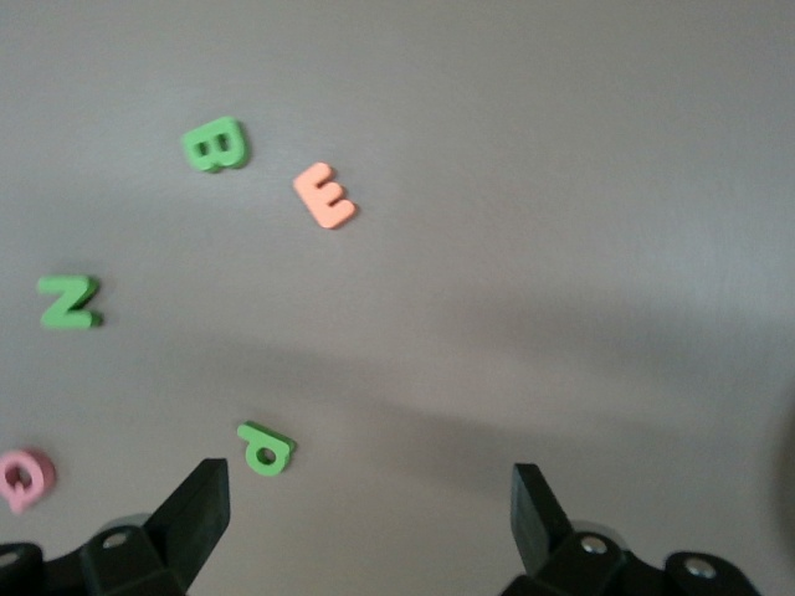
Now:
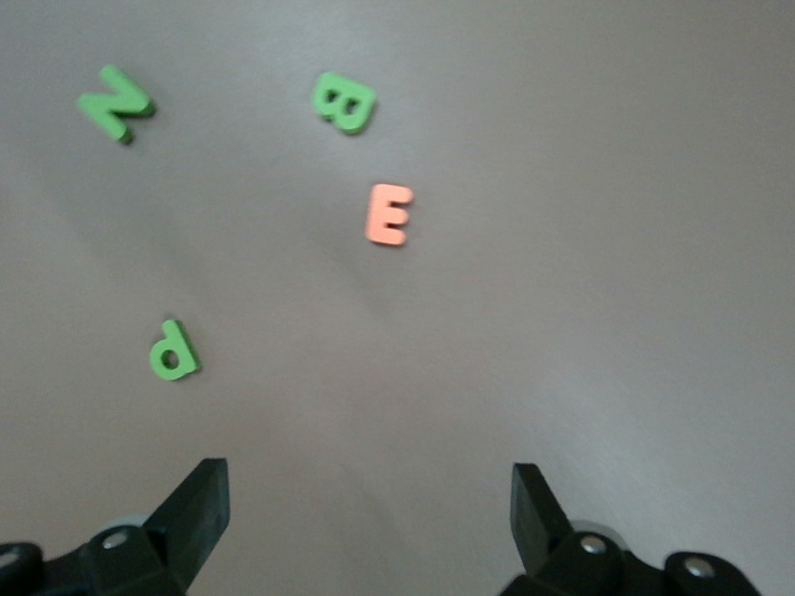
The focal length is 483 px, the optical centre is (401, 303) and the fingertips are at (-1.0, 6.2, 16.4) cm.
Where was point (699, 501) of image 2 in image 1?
out of view
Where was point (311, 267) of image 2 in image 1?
[304, 290]
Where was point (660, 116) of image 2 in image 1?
out of view
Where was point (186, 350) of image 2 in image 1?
[273, 439]
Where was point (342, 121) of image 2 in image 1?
[227, 160]
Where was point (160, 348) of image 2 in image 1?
[252, 452]
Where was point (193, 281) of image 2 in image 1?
[231, 380]
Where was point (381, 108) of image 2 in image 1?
[247, 123]
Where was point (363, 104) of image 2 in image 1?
[231, 133]
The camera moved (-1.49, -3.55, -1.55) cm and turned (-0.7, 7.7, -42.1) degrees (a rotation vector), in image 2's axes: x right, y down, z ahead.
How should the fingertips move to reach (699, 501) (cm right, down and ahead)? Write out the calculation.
Match in image 1: out of view, so can't triangulate
Estimated depth: about 28.1 cm
Right of the camera: about 17.6 cm
Down from the camera: about 11.7 cm
Offset = (right, down, depth) - fingertips = (17.6, 11.7, 28.1) - (-1.0, 6.2, 16.4) = (18.6, 5.5, 11.7) cm
Would closing now pinch that exact spot? no
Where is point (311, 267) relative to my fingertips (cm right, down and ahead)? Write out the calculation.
Match in image 1: (304, 290)
Lens distortion: small
Corrected for the turn = (304, 290) rotated by (0.7, -7.7, 42.1) degrees = (277, 197)
Disparity in y = 197 - 267 = -70 px
Pixels from centre = 197 - 303 = -106 px
Depth = (focal length * move down - pixels from centre * move ahead) / disparity = (483 * (-3.55) - (-106) * (-1.55)) / (-70) = (-1714.65 - 164.3) / (-70) = -1878.95 / (-70) = 26.8 cm
Right of the camera = (x - centre x) * depth / focal length = (311 - 401) * 26.8 / 483 = -5.0 cm
Down from the camera = (y - centre y) * depth / focal length = (267 - 303) * 26.8 / 483 = -2.0 cm
Offset = (right, down, depth) - fingertips = (-5.0, -2.0, 26.8) - (-1.0, 6.2, 16.4) = (-4.0, -8.2, 10.4) cm
Would closing now pinch that exact spot? no
